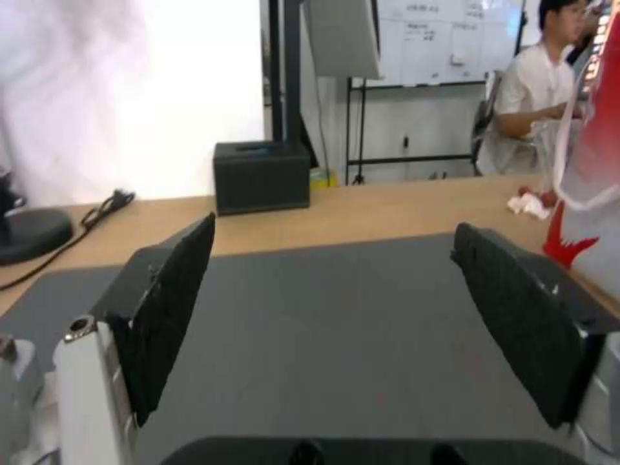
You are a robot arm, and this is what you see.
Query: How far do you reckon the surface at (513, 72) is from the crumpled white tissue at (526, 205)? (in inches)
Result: Around 61.1 inches.
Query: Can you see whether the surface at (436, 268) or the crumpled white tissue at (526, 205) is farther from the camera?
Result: The crumpled white tissue at (526, 205).
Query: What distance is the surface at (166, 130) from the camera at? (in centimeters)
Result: It's roughly 71.2 centimeters from the lens.
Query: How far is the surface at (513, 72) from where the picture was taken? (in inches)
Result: Estimated at 73.4 inches.
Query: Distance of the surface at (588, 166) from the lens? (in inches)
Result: Approximately 14.6 inches.
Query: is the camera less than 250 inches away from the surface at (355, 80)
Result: yep
